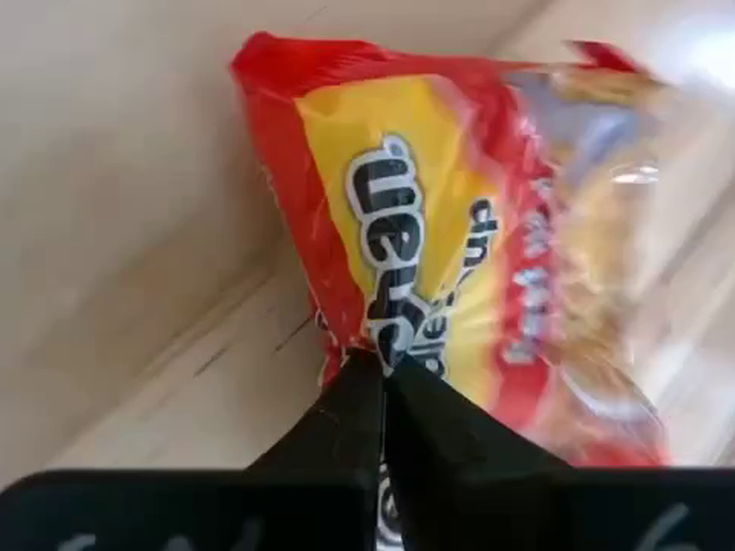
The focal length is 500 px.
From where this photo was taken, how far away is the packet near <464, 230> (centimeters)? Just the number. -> 10.0
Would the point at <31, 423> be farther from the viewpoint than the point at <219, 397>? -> No.
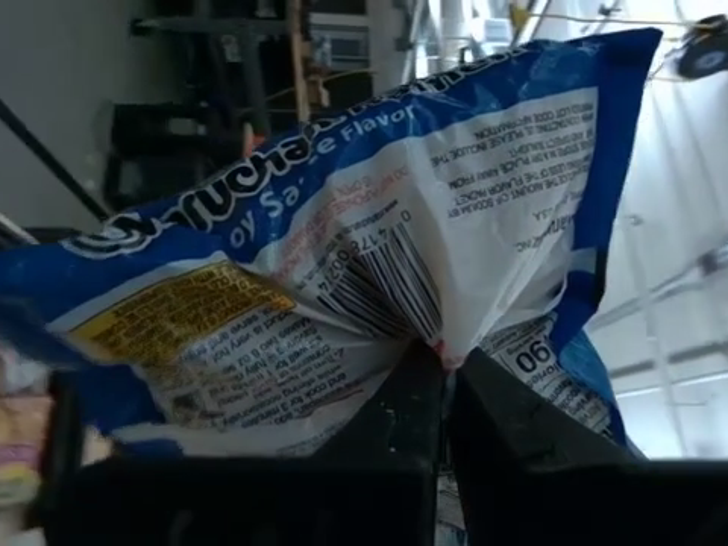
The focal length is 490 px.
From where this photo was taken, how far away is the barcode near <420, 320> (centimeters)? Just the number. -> 10.1
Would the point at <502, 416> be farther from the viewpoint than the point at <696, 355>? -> No.
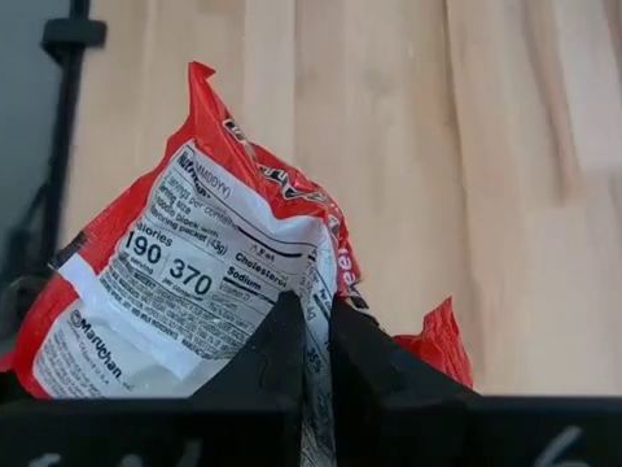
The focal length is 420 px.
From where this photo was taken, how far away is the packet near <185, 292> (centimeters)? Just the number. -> 12.1
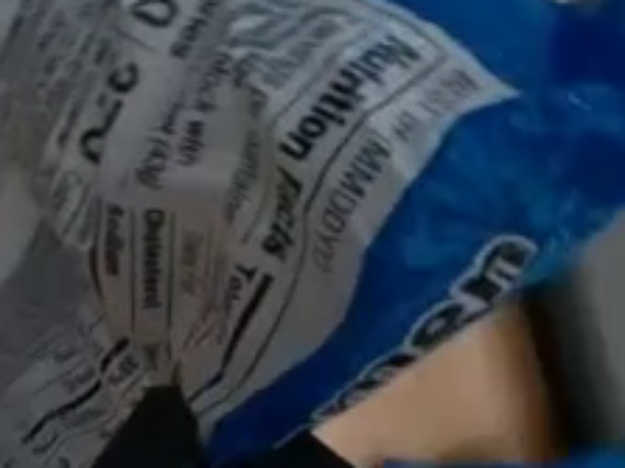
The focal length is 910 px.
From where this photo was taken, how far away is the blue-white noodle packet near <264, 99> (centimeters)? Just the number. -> 8.9
